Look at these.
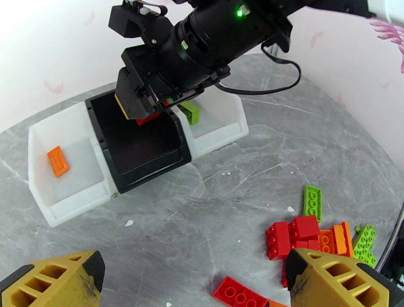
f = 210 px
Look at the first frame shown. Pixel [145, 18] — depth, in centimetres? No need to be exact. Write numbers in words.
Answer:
Eighteen centimetres.
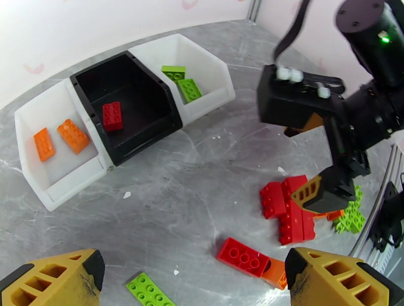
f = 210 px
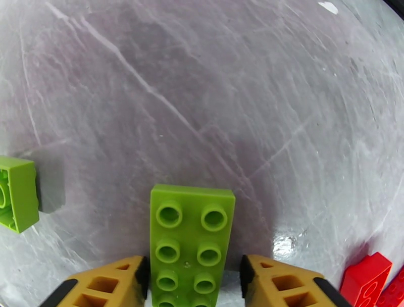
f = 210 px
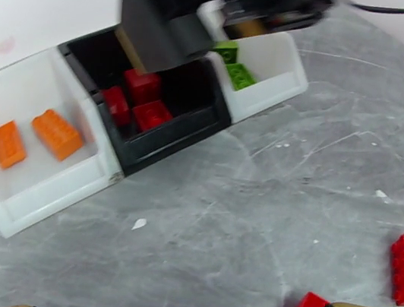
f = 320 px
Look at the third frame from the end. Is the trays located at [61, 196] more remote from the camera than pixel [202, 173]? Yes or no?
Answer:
No.
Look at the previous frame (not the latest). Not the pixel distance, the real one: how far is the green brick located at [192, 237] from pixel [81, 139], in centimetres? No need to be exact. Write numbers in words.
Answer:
Six centimetres.
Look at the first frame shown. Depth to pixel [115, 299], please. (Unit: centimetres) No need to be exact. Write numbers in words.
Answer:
Twenty-one centimetres.
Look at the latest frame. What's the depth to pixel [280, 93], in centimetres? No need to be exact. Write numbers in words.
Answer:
Thirty-four centimetres.
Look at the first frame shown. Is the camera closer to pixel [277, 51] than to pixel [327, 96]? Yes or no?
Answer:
No.
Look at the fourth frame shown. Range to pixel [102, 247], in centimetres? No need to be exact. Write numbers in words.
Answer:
Twenty-five centimetres.
